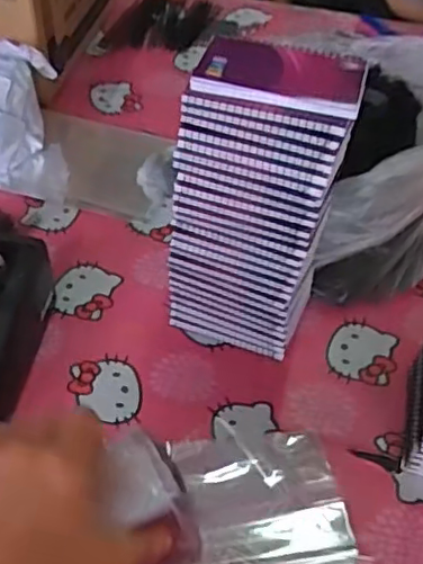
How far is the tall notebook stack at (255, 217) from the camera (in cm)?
65.5
